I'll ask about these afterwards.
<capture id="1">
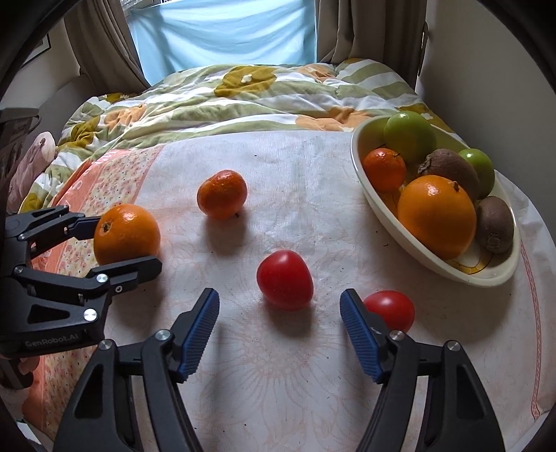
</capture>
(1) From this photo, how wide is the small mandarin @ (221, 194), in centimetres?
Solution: 3.7
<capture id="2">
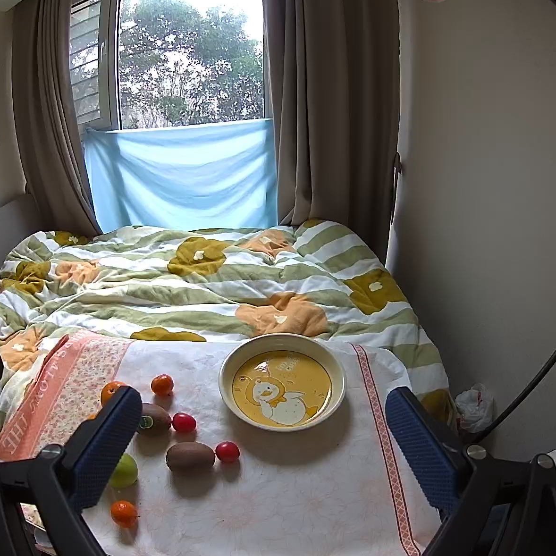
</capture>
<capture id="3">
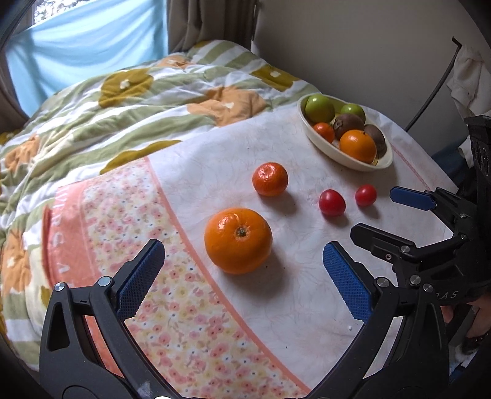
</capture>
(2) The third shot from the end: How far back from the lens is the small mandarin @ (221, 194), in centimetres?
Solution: 14.0
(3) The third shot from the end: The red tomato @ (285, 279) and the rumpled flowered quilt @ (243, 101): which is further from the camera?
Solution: rumpled flowered quilt
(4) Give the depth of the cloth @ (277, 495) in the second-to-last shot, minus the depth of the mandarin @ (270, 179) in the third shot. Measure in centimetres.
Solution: 12.1
